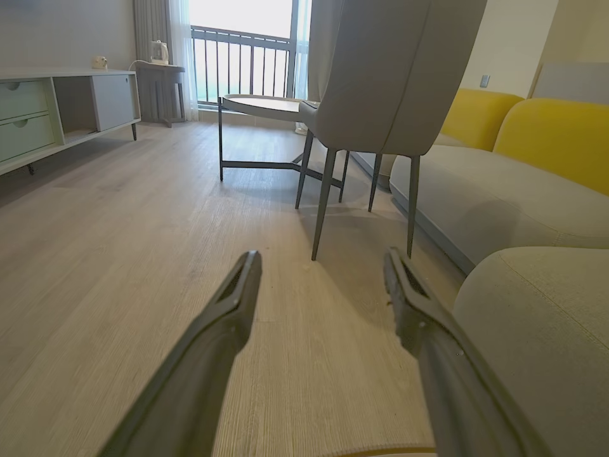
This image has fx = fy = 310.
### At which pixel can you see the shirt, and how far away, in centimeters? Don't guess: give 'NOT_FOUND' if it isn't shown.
NOT_FOUND

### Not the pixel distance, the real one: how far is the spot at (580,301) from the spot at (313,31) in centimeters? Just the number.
337.3

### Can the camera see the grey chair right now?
Yes

